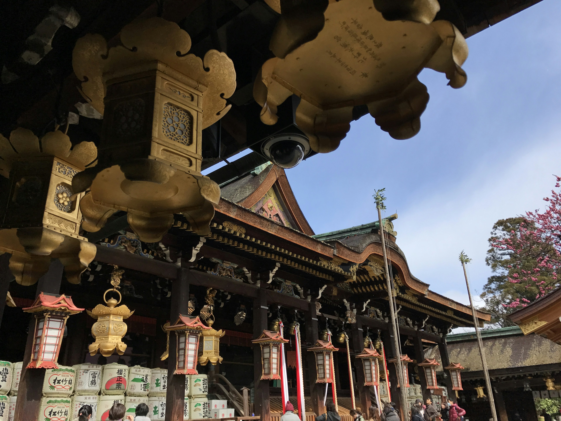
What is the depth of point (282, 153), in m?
3.000
